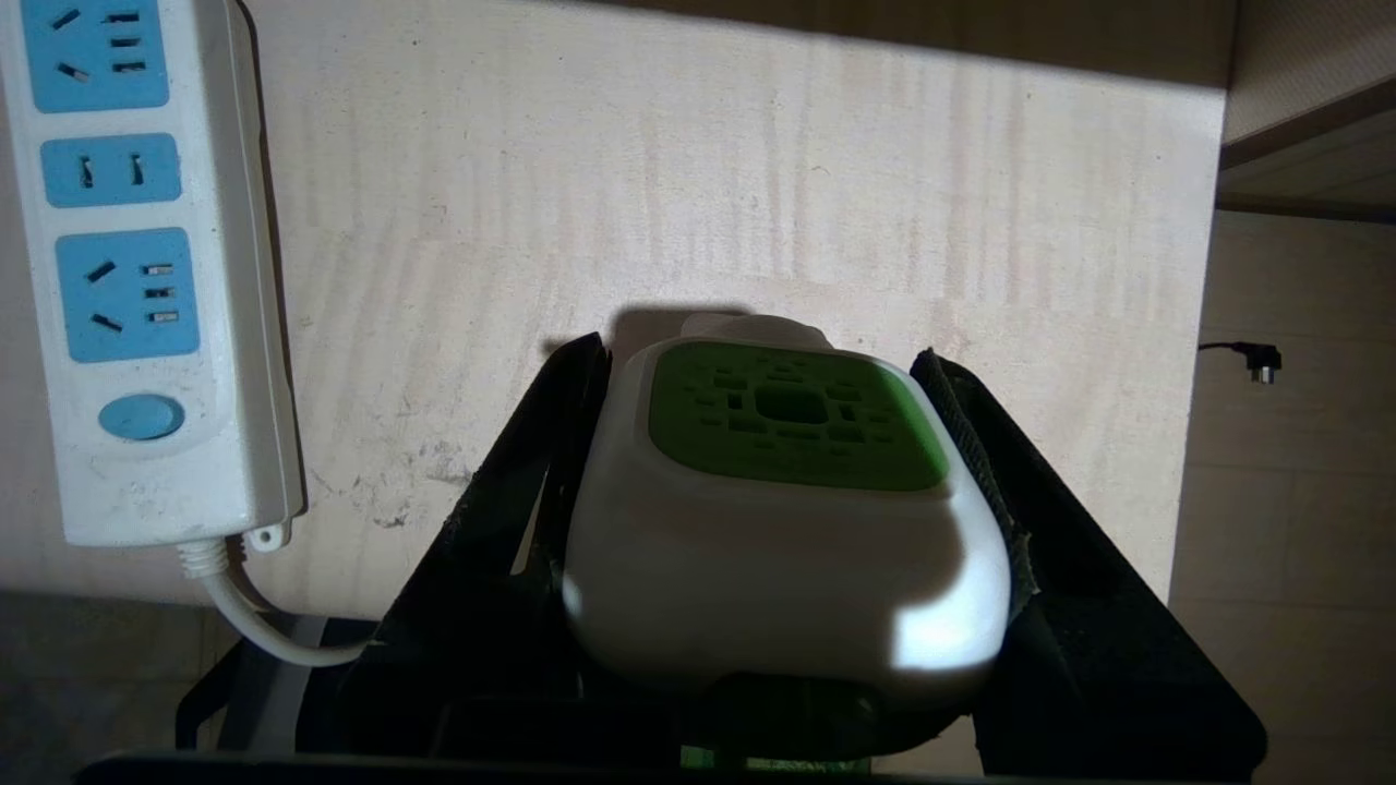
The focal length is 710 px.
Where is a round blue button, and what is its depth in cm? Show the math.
Position in the image: (143, 418)
Edges: (99, 417), (183, 417)
Apparent span = 183 − 99 = 84 px
Real span ≈ 2.3 cm
Depth = focal length × real span / apparent span = 710 × 2.3 / 84 = 19.4 cm
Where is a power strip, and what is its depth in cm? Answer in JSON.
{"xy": [128, 72], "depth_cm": 19.8}
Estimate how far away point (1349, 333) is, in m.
1.070
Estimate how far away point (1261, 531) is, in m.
1.086
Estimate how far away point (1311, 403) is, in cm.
107.6
